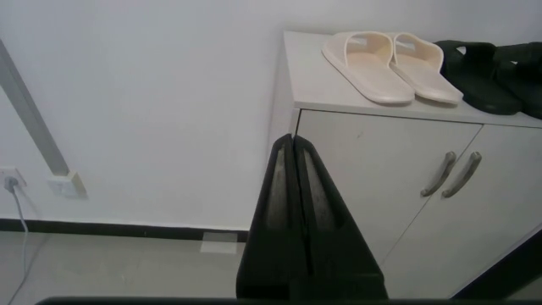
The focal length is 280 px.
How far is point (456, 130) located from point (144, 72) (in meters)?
0.488

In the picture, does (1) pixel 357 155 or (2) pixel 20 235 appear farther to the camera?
(2) pixel 20 235

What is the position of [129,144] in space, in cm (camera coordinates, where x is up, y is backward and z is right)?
(2.3, -59.2, -30.2)

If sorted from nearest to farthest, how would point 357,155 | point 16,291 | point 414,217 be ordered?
1. point 357,155
2. point 414,217
3. point 16,291

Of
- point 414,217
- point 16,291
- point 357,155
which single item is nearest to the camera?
point 357,155

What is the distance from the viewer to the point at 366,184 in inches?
14.08

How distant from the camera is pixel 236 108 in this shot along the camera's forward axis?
54.4 cm

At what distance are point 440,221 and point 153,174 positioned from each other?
1.914 ft

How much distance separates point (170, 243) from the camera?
0.790 m

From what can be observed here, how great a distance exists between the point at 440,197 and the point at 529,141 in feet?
0.388

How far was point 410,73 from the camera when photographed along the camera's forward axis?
327mm

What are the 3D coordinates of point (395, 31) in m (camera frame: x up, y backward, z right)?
(0.214, -0.477, 0.216)

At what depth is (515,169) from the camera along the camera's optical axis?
1.160ft

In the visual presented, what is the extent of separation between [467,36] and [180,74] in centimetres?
51.9

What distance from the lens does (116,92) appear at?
51.6 cm

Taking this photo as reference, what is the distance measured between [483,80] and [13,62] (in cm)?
73.1

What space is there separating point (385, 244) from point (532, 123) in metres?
0.259

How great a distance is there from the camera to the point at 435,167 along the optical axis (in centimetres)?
34.5

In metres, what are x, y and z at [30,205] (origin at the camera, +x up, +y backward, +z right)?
(-0.130, -0.704, -0.617)

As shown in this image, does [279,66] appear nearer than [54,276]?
Yes

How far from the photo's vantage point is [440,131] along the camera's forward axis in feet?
1.016

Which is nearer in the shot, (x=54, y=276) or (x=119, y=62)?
(x=119, y=62)

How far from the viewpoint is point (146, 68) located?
0.490m
